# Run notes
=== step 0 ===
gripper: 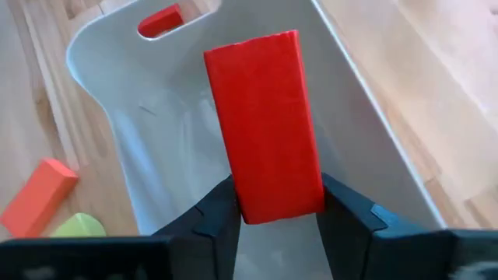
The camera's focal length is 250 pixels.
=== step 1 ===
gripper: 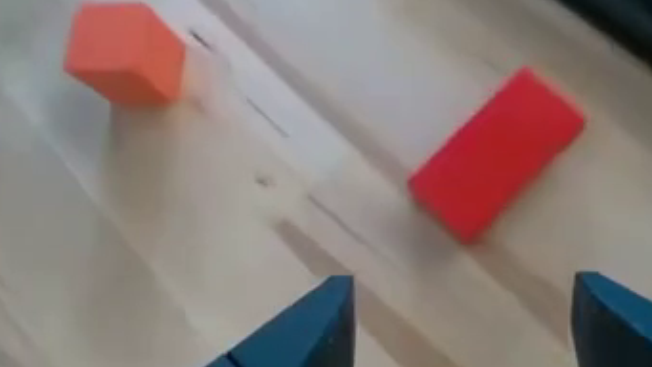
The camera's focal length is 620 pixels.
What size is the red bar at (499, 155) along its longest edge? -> About 6.4 centimetres
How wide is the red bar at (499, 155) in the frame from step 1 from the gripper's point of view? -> About 3.1 centimetres
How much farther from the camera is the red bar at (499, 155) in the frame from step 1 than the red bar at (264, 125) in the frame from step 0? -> 13.7 centimetres
